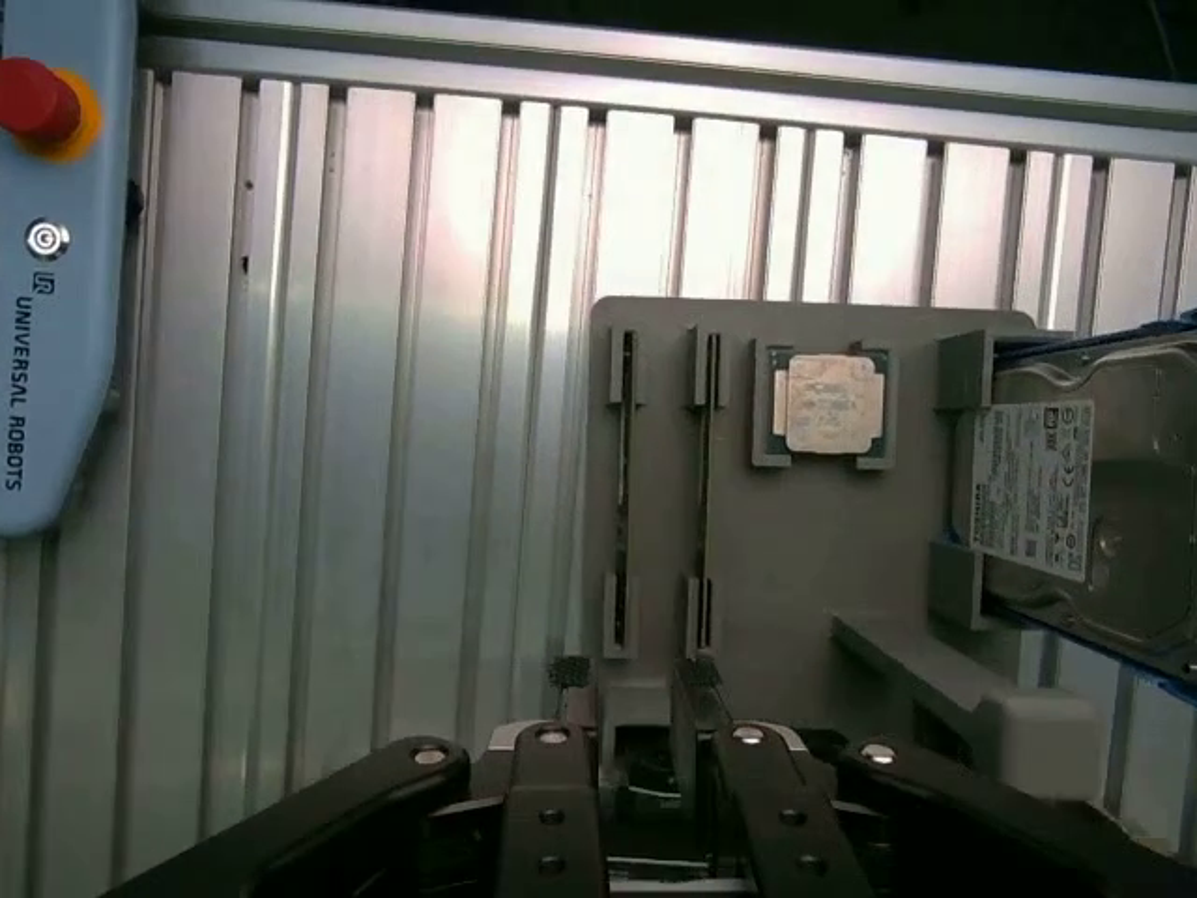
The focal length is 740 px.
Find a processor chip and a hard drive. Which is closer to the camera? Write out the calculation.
Processor chip: pixel (827, 401), depth ~ 32.6 cm
Hard drive: pixel (1085, 507), depth ~ 24.6 cm
Comparison: 24.6 < 32.6
Closer to the camera: hard drive
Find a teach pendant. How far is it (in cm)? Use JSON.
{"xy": [57, 262], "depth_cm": 29.7}
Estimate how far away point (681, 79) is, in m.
0.346
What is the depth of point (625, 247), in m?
0.342
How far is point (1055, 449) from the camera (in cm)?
26.3
